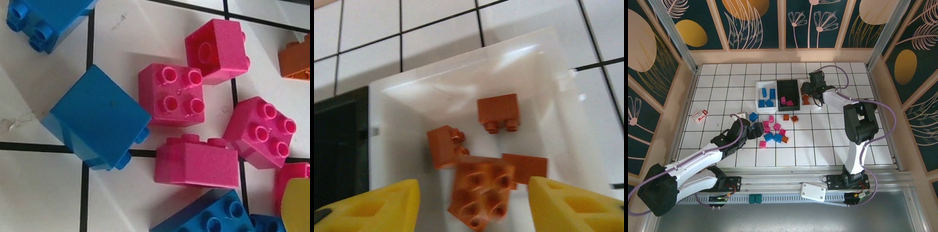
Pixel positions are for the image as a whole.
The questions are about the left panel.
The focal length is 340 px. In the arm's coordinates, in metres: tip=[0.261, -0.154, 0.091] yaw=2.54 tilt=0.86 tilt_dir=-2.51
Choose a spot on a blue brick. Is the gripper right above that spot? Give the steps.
Blue brick: at (99, 116)
Going straight down, the gripper lands at: (50, 193)
Offset right in the image ≈ 0.014 m
Offset up in the image ≈ 0.034 m
Image right, in the arm's axes = (cos(yaw), sin(yaw)) = (cos(2.54), sin(2.54)) = (-0.824, 0.566)
Image up, in the arm's axes = (-sin(yaw), cos(yaw)) = (-0.566, -0.824)
Move = offset right · image right + offset up · image up = 0.014 · (-0.824, 0.566) + 0.034 · (-0.566, -0.824) = (-0.031, -0.020) m
New position = tip + move = (0.261, -0.154) + (-0.031, -0.020) = (0.230, -0.174) m
Length of the move = √((-0.031)² + (-0.020)²) = 0.037 m
Lined up (within 0.02 m)? 0.037 ≥ 0.02, so no
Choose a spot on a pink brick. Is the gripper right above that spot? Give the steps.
Pink brick: at (196, 161)
Going straight down, the gripper lands at: (50, 193)
Offset right in the image ≈ 0.064 m
Offset up in the image ≈ 0.015 m
Image right, in the arm's axes = (cos(yaw), sin(yaw)) = (cos(2.54), sin(2.54)) = (-0.824, 0.566)
Image up, in the arm's axes = (-sin(yaw), cos(yaw)) = (-0.566, -0.824)
Move = offset right · image right + offset up · image up = 0.064 · (-0.824, 0.566) + 0.015 · (-0.566, -0.824) = (-0.061, 0.024) m
New position = tip + move = (0.261, -0.154) + (-0.061, 0.024) = (0.200, -0.130) m
Length of the move = √((-0.061)² + 0.024²) = 0.066 m
Lined up (within 0.02 m)? 0.066 ≥ 0.02, so no
